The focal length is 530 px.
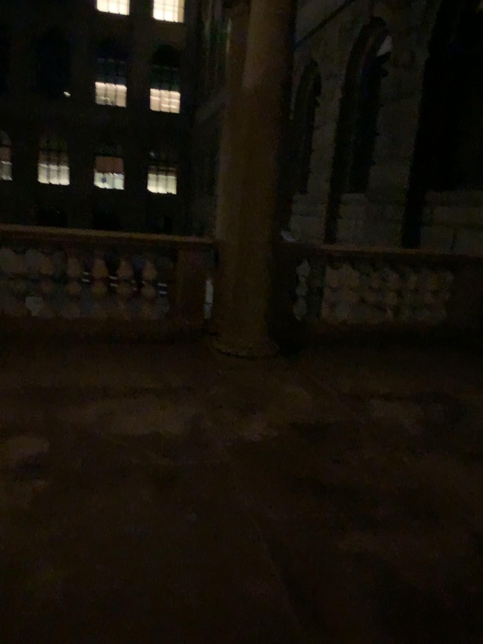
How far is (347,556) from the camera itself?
2090 mm

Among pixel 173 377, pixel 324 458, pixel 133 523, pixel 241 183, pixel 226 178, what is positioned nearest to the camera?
pixel 133 523

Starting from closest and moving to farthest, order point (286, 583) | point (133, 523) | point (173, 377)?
1. point (286, 583)
2. point (133, 523)
3. point (173, 377)

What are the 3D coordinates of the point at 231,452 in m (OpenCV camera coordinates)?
(-0.05, 0.75, 2.89)

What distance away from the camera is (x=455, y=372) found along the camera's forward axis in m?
4.74

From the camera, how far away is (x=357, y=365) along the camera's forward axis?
4691 mm

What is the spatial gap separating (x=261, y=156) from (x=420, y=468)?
2.50m

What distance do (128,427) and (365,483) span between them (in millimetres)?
1351

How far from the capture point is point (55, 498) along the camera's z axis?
91.1 inches

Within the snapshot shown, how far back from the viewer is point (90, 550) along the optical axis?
199 cm

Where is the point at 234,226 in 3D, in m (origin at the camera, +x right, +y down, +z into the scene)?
(-0.06, -0.75, 4.50)

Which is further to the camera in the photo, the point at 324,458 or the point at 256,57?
the point at 256,57

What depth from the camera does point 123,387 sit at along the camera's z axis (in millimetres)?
3713

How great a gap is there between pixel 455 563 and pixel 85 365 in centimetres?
294

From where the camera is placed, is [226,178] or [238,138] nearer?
[238,138]

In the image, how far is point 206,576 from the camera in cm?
191

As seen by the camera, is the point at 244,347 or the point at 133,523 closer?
the point at 133,523

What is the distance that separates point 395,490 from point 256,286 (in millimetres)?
2120

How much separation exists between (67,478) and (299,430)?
1394mm

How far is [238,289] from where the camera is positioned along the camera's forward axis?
4414 mm

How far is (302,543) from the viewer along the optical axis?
2.15 metres

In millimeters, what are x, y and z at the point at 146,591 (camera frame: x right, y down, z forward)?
(-322, 939, 1812)

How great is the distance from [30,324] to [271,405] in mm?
2425
